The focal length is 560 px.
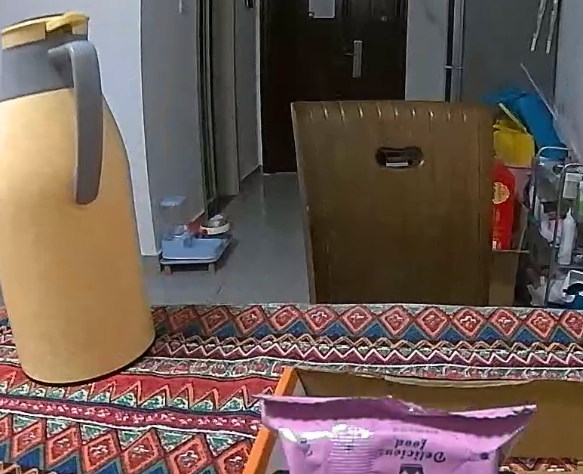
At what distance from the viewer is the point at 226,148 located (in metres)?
3.927

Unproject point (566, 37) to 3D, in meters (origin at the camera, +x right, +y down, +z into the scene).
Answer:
(1.294, -1.053, 2.451)

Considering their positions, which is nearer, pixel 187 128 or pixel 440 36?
pixel 187 128

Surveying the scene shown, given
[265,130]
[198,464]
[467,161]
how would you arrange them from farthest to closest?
[265,130] → [467,161] → [198,464]

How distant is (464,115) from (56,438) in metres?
0.943

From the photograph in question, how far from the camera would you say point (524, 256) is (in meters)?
1.960

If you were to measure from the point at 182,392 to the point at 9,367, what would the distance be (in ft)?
0.675

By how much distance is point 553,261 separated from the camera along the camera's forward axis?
1.883 m

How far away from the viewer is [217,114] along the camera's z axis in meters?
3.800

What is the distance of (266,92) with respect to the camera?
4.667 metres

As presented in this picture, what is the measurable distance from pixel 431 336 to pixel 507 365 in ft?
0.260

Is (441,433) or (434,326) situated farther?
(434,326)

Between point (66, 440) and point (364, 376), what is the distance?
9.33 inches

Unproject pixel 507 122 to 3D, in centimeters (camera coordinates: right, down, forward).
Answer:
(101.5, -58.6, 257.2)

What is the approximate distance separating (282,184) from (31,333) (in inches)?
155.64

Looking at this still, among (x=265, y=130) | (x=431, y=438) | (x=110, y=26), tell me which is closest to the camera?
(x=431, y=438)

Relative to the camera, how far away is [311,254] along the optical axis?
1.060 metres

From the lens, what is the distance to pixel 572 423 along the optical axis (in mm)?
312

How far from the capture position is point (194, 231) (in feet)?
9.698

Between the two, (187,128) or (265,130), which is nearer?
(187,128)

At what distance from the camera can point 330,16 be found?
4423 millimetres

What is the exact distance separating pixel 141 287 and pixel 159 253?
240.1cm

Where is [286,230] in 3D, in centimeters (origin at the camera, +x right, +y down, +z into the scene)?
(-3.2, -3.8, 329.8)
